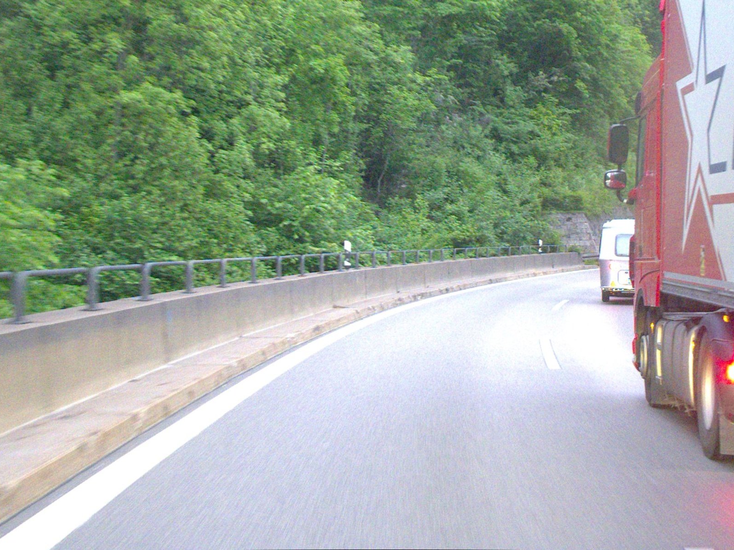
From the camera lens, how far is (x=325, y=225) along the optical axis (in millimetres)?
58625

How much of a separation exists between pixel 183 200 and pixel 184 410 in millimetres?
39949

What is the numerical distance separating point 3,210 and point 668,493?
26.3 meters

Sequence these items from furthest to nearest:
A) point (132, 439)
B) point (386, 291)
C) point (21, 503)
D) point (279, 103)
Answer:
point (279, 103) → point (386, 291) → point (132, 439) → point (21, 503)

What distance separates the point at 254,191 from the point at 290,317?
32.5 meters

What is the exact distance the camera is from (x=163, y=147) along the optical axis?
5250cm

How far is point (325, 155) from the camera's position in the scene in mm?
63792

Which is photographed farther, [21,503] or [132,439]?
[132,439]

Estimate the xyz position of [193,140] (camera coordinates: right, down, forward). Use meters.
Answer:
(-5.82, -4.51, 52.83)

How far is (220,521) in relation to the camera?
8603 millimetres

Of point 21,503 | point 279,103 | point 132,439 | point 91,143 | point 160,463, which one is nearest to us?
point 21,503

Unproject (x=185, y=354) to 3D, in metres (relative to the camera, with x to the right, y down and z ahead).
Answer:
(-2.02, 0.88, 17.48)

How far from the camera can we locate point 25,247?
35.7 meters

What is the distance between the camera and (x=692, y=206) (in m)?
12.9

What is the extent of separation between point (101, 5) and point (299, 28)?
9105mm

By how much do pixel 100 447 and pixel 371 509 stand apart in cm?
236

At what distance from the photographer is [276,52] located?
210 ft

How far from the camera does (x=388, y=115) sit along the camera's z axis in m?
79.2

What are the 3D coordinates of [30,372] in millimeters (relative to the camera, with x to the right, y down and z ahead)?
(-2431, 699, 11347)

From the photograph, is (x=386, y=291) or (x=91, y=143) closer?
(x=386, y=291)

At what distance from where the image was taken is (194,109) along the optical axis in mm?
65541

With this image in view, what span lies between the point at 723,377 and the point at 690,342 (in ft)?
6.23

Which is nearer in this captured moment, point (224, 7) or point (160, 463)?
point (160, 463)
